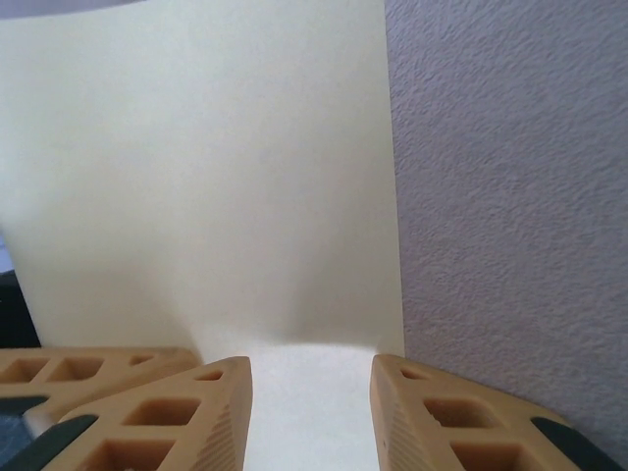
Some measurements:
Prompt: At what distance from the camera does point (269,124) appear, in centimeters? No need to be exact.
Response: ~8 cm

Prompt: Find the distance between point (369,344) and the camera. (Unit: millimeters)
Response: ~90 mm

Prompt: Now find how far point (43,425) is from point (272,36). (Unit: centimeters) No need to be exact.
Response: ~9 cm

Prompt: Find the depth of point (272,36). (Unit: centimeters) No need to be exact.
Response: ~8 cm

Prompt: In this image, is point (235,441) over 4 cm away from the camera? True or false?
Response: true

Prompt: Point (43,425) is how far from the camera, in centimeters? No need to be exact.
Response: ~8 cm

